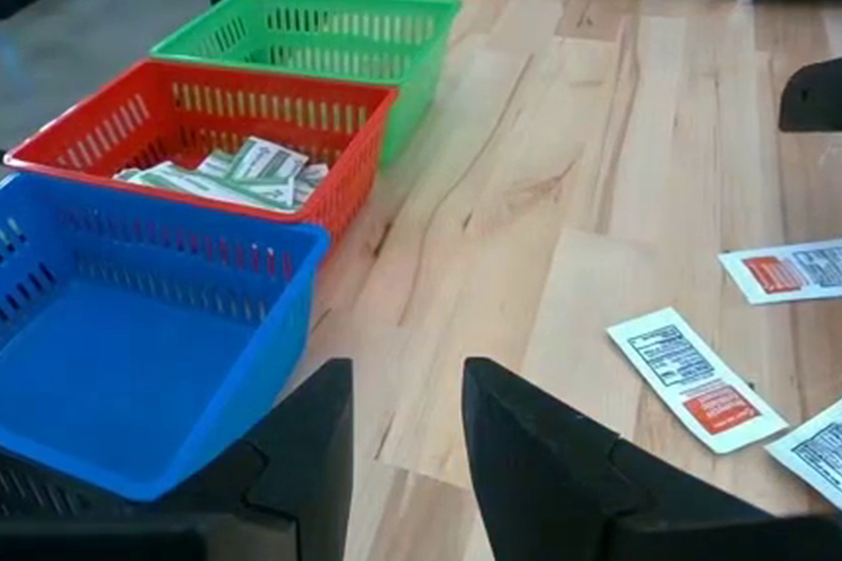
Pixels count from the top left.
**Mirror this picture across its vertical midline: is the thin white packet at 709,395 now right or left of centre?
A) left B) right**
A) left

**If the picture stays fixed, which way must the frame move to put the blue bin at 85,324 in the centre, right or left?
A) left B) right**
A) left

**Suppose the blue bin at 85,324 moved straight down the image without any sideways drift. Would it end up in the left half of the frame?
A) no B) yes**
B) yes

